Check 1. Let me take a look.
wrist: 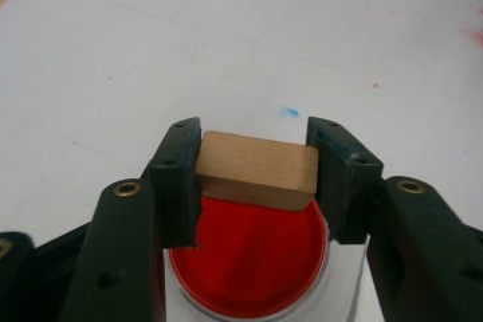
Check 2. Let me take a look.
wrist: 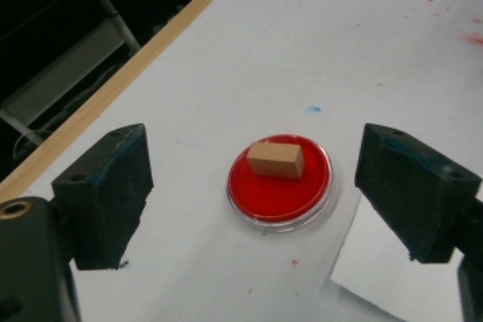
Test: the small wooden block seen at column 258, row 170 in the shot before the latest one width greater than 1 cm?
Yes

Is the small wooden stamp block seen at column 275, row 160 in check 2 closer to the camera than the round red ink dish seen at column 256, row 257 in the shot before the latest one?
No

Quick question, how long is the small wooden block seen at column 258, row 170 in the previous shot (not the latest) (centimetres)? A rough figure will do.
Approx. 4 cm

